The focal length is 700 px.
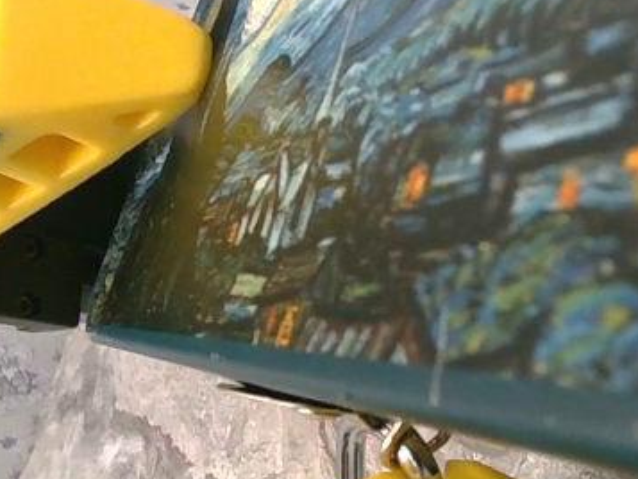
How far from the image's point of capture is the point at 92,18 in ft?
0.387

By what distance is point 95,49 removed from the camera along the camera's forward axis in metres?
0.117

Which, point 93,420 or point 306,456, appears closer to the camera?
point 306,456

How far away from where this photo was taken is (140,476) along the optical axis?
0.336 metres

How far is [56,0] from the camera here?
116 millimetres

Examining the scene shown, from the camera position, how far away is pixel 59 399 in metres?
0.596

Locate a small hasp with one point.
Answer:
(413, 453)

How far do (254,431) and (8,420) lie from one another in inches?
21.33

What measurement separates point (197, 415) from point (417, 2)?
0.260 m

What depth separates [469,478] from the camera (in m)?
0.084

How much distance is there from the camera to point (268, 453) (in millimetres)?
224

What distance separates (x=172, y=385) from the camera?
1.124ft

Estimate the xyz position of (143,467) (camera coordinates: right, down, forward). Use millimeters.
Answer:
(-79, 105, 336)

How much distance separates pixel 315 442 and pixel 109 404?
0.900 feet

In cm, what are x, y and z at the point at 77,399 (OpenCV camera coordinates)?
(-17.1, 11.5, 53.1)

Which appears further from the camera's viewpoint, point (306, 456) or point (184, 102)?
point (306, 456)

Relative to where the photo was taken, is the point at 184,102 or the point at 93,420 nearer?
the point at 184,102
